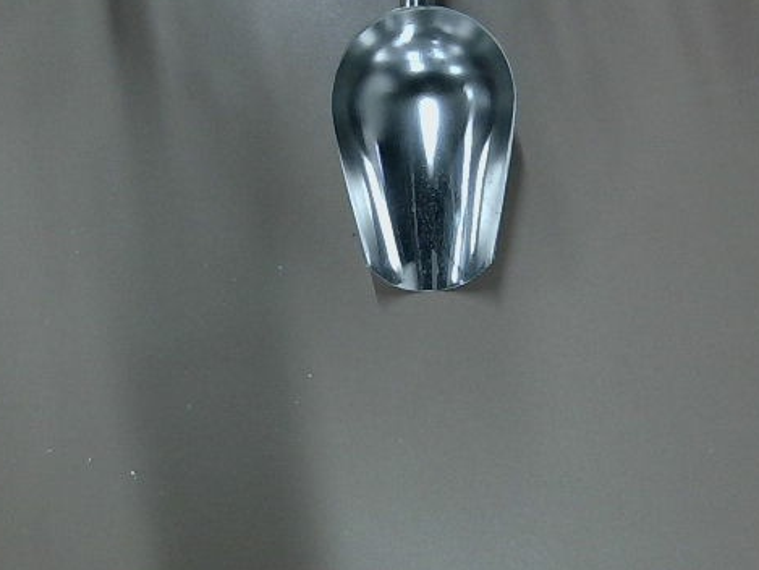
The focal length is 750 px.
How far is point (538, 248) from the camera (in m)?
0.417
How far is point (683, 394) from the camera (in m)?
0.403
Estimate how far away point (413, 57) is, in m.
0.391
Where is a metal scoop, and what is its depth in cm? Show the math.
Pixel: (424, 97)
Edges: (334, 89), (513, 89)
Apparent size = 513 - 334 = 179 px
Physical size ≈ 9.4 cm
Depth = focal length · physical size / apparent size = 750 · 9.4 / 179 = 39.4 cm
